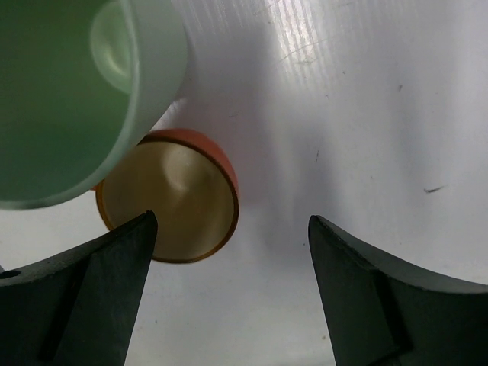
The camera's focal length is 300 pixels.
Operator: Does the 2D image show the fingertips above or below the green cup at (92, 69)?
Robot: Below.
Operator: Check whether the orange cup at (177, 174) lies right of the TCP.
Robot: Nope
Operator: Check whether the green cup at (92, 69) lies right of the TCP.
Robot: Nope
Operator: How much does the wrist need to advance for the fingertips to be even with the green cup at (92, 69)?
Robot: Approx. 6.6 cm.
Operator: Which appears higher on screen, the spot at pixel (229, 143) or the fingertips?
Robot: The spot at pixel (229, 143).
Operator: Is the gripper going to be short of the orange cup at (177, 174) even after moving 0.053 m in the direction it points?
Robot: Nope
